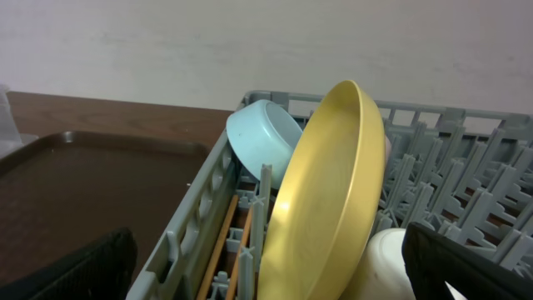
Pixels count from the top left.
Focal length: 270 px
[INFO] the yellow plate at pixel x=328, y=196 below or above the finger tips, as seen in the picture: Above
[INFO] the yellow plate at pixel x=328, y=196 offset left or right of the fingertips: Right: 5cm
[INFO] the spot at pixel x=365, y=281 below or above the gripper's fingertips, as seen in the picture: Below
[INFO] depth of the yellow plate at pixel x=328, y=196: 23cm
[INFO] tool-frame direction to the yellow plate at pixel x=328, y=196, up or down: Down
